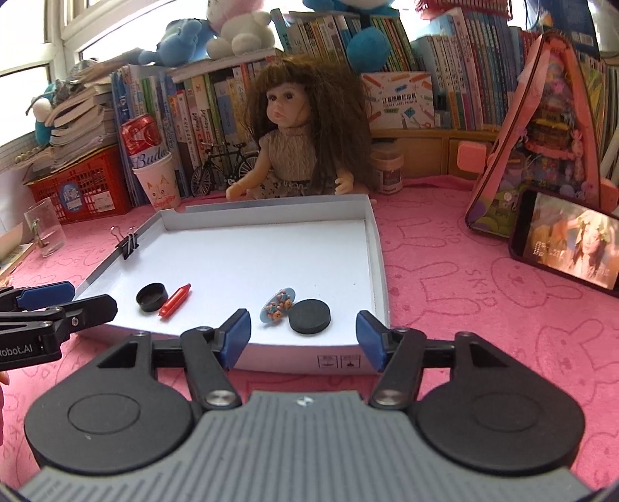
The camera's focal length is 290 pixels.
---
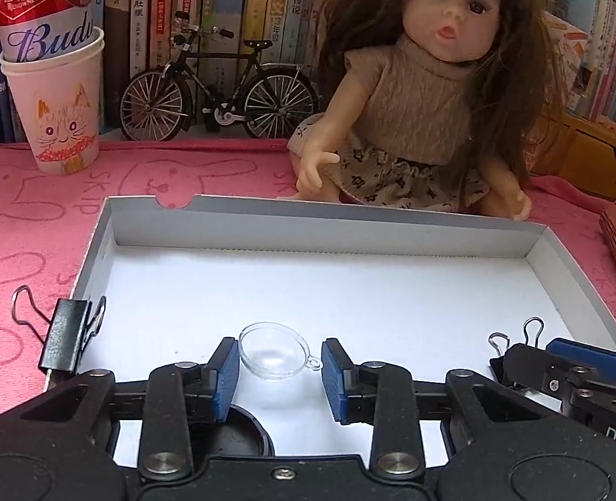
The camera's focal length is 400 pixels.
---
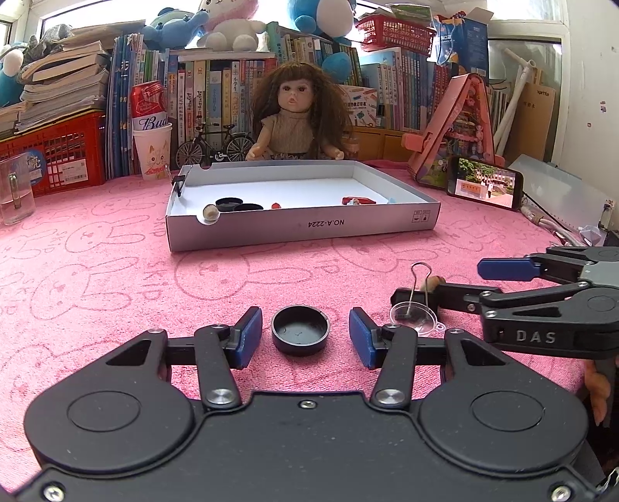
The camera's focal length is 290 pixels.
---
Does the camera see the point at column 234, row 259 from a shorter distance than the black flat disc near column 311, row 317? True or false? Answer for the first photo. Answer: False
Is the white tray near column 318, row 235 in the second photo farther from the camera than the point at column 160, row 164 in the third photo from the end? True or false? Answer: False
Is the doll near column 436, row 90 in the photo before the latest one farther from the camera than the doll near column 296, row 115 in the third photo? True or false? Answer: False
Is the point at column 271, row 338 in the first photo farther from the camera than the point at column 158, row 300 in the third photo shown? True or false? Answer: True
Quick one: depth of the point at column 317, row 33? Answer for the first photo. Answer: 41.0 centimeters
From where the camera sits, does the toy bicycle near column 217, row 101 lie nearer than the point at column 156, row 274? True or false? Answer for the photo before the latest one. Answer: False
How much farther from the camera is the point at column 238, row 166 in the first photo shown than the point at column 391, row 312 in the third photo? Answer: 31.7 centimeters
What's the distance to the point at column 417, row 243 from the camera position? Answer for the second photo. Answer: 24.7 centimeters
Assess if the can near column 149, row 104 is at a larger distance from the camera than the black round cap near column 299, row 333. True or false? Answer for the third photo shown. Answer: True
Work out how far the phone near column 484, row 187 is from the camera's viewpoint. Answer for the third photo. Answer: 47.2 centimeters
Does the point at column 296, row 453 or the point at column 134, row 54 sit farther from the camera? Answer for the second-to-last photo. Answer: The point at column 134, row 54
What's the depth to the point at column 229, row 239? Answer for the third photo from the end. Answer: 35.3 centimeters
